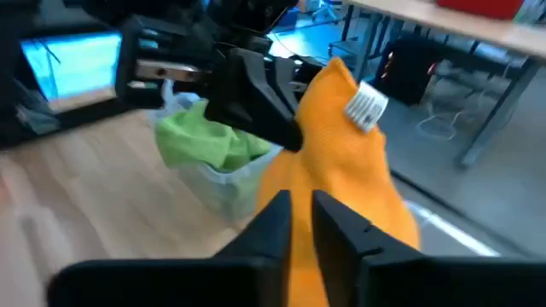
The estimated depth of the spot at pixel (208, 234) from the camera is 48.5 cm.
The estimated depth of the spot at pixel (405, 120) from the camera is 258.9 cm.
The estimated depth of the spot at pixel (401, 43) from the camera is 269.9 cm.
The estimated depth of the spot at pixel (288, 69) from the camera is 22.3 cm.
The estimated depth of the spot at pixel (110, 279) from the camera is 3.5 cm.
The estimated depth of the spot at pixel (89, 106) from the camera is 72.9 cm.
